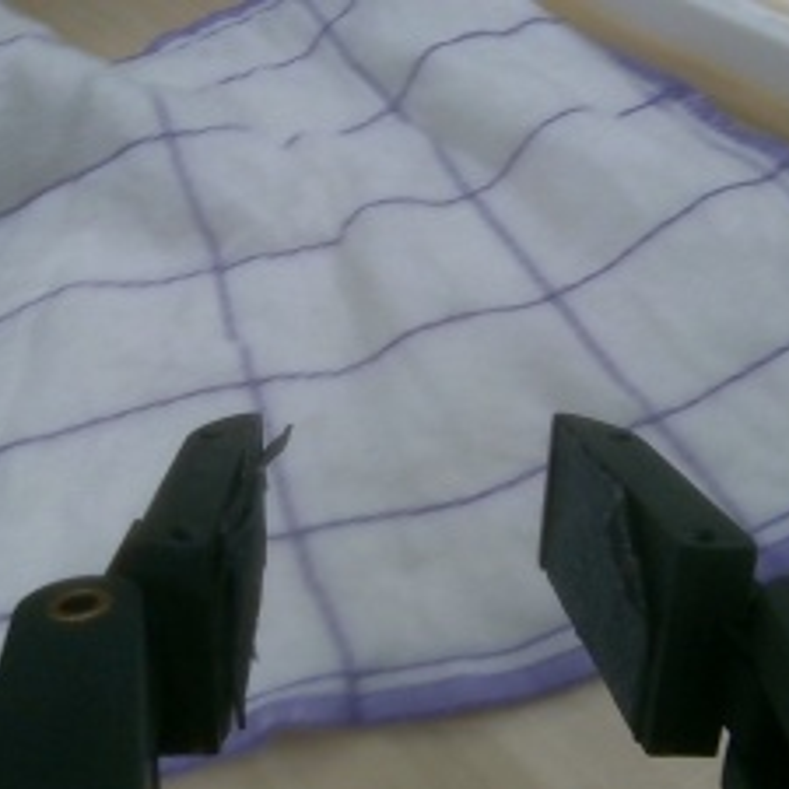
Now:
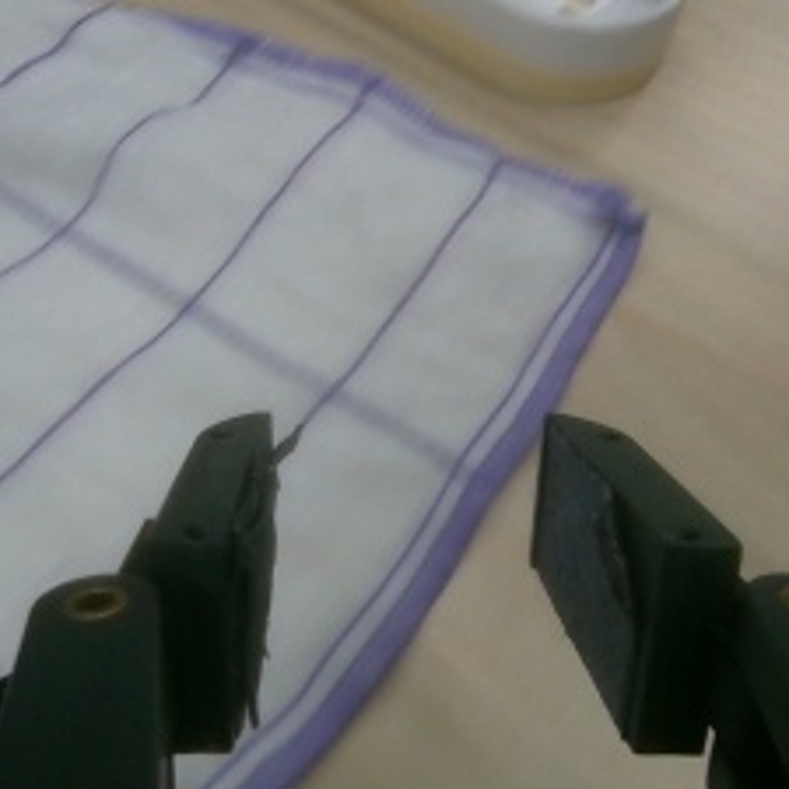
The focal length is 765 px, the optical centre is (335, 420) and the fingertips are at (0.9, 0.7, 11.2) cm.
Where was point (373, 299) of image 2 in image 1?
[730, 352]
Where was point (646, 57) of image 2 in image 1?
out of view
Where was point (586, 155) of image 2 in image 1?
out of view
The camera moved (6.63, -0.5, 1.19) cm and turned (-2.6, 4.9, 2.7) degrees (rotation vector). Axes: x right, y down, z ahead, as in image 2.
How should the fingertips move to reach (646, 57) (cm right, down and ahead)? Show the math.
Same point in image 1: out of view, so can't triangulate
Depth ≈ 21.6 cm
Right of the camera = (x - centre x) · depth / focal length = (646 - 335) · 21.6 / 765 = 8.8 cm
Down from the camera = (y - centre y) · depth / focal length = (57 - 420) · 21.6 / 765 = -10.2 cm
From the fingertips = (right, down, depth) - fingertips = (8.8, -10.2, 21.6) - (0.9, 0.7, 11.2) = (7.9, -10.9, 10.4) cm
Is that point where the fingertips would close? no
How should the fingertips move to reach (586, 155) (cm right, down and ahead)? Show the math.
Same point in image 1: out of view, so can't triangulate
Depth ≈ 21.4 cm
Right of the camera = (x - centre x) · depth / focal length = (586 - 335) · 21.4 / 765 = 7.0 cm
Down from the camera = (y - centre y) · depth / focal length = (155 - 420) · 21.4 / 765 = -7.4 cm
From the fingertips = (right, down, depth) - fingertips = (7.0, -7.4, 21.4) - (0.9, 0.7, 11.2) = (6.1, -8.1, 10.2) cm
Is that point where the fingertips would close? no
